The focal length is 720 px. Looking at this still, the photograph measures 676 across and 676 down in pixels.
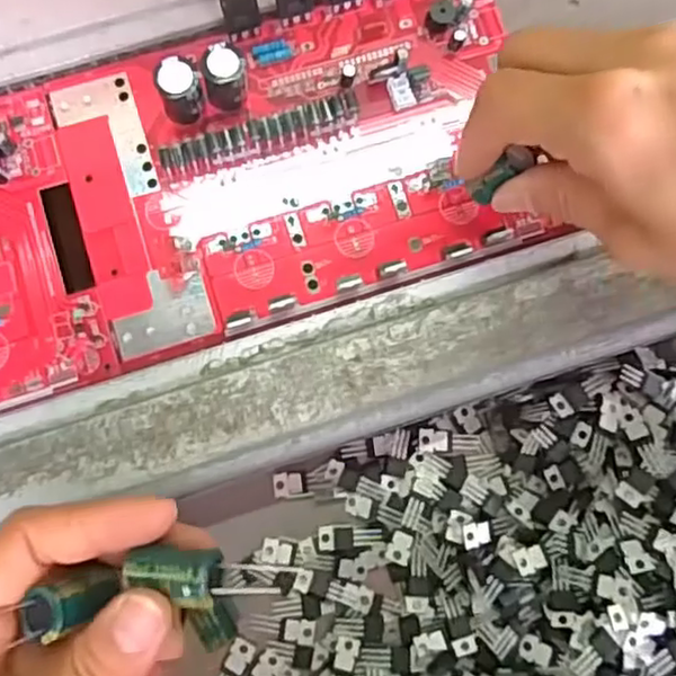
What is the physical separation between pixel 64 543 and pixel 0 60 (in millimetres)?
199

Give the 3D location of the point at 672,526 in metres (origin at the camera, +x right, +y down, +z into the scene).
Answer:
(0.139, 0.077, 0.324)

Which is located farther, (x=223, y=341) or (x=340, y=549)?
(x=340, y=549)

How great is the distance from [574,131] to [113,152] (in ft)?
0.61

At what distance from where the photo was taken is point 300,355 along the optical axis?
0.938 ft

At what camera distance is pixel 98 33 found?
0.29 metres

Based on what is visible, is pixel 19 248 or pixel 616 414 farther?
pixel 616 414

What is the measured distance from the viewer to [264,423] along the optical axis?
0.28 m

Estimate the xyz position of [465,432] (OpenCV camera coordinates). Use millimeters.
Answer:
(58, 41, 343)

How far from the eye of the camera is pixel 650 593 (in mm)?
326

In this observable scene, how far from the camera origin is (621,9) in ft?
1.39

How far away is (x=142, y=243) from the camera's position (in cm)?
29.5

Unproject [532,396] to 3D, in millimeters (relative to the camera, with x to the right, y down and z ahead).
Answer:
(85, 24, 333)

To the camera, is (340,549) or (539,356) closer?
(539,356)

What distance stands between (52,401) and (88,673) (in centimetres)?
11.2

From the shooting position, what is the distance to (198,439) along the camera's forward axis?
0.917 ft

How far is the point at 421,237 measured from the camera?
30.6 cm

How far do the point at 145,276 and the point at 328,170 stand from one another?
0.09 meters

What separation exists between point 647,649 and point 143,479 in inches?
8.51

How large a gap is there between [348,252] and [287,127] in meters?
0.06

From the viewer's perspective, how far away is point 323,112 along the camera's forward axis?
291 mm
